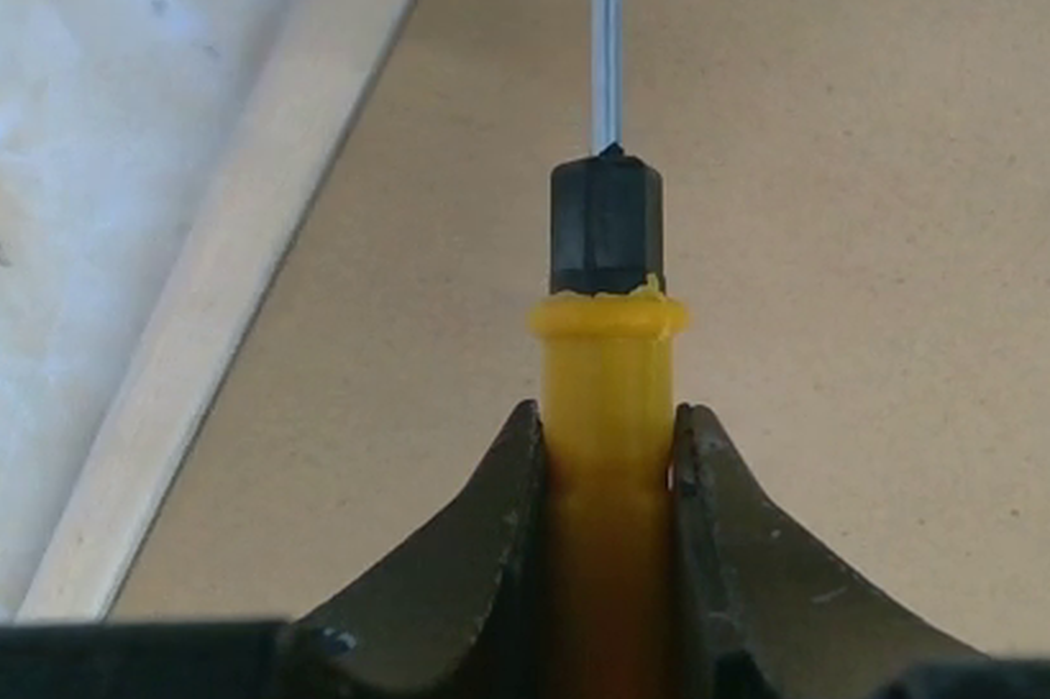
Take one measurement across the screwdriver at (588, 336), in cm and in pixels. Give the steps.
Actual size ≈ 1.5 cm
Edges: (539, 337), (672, 336)
Size in the image = sqrt((672 - 539)^2 + (337 - 336)^2) = 133 px
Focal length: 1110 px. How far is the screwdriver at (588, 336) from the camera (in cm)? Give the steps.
Depth = focal length * actual size / size in the image = 1110 * 1.5 / 133 = 12.5 cm
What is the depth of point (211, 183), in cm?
21.6
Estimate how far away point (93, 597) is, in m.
0.237
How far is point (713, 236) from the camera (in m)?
0.202
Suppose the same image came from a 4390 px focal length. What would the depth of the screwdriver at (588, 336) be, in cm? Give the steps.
Depth = focal length * actual size / size in the image = 4390 * 1.5 / 133 = 49.5 cm
